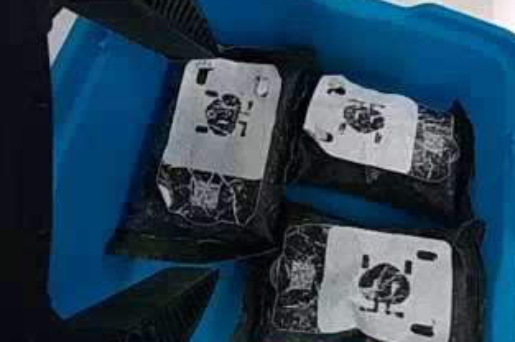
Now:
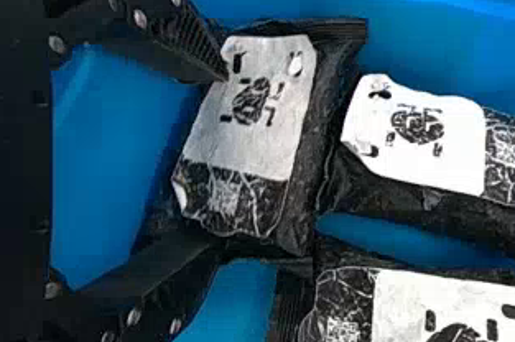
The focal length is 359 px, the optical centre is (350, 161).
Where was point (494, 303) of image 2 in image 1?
[412, 249]
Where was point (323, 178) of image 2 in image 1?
[289, 158]
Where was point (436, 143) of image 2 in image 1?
[378, 133]
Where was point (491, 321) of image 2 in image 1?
[408, 261]
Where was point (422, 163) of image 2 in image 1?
[365, 148]
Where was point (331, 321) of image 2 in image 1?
[295, 263]
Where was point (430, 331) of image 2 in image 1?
[364, 268]
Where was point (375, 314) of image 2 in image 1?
[327, 258]
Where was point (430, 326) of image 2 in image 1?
[365, 265]
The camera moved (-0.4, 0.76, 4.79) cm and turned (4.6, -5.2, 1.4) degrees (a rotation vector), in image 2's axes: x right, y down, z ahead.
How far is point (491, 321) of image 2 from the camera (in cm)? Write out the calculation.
Same point in image 1: (408, 261)
Lens distortion: small
Corrected for the turn = (408, 261) rotated by (-4.6, 5.2, -1.4) degrees = (447, 293)
Parallax in x = 447 - 491 = -44 px
Pixels from centre = 447 - 350 = 97 px
Depth = (focal length * move right - pixels from centre * move ahead) / parallax = (359 * (-0.4) - 97 * 4.79) / (-44) = (-143.6 - 464.63) / (-44) = -608.23 / (-44) = 13.8 cm
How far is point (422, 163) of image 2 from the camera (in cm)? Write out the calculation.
Same point in image 1: (365, 148)
Lens distortion: small
Corrected for the turn = (365, 148) rotated by (-4.6, 5.2, -1.4) degrees = (398, 176)
Parallax in x = 398 - 422 = -24 px
Pixels from centre = 398 - 350 = 48 px
Depth = (focal length * move right - pixels from centre * move ahead) / parallax = (359 * (-0.4) - 48 * 4.79) / (-24) = (-143.6 - 229.92) / (-24) = -373.52 / (-24) = 15.6 cm
